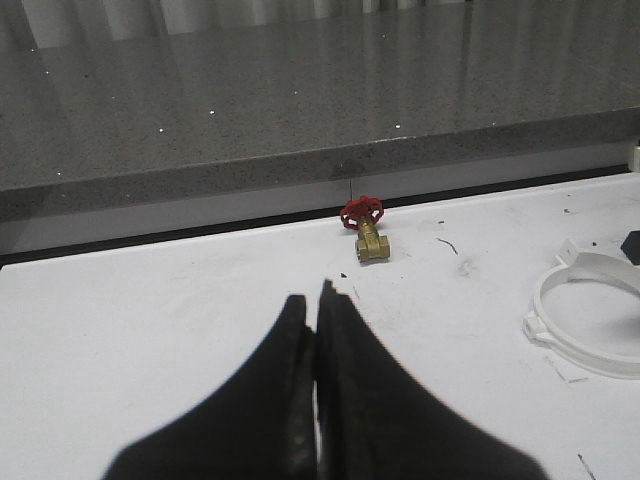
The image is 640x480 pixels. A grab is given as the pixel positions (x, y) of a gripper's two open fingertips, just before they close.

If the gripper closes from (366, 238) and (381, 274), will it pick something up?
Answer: No

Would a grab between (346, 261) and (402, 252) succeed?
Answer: Yes

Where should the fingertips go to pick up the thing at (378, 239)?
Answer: [[344, 244], [401, 242]]

